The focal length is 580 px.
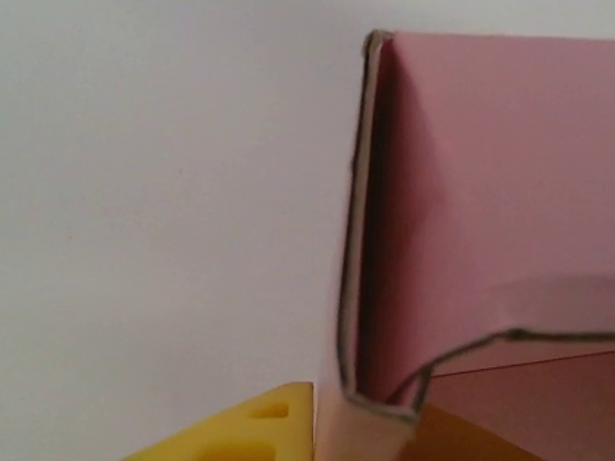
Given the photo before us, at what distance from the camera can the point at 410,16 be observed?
0.341 metres

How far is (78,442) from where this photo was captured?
0.718 ft

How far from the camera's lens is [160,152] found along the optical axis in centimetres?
26.3

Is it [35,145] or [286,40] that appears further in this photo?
[286,40]

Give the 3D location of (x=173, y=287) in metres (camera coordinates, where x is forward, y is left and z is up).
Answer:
(0.247, 0.057, -0.024)

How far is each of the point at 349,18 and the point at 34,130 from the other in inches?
7.05

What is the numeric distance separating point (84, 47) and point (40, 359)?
0.140 metres

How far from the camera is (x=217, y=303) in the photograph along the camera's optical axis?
0.251 m

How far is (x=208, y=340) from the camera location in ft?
0.805

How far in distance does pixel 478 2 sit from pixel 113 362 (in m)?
0.306

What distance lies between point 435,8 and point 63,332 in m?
0.278

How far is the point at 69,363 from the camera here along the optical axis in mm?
226

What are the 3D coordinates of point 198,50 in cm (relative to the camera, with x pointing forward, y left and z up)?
(28.5, 5.4, 9.0)

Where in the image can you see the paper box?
[570, 176]

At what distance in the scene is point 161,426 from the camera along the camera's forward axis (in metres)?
0.230

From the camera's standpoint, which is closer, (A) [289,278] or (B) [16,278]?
(B) [16,278]

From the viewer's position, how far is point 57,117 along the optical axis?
0.826ft

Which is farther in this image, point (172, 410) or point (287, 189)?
point (287, 189)
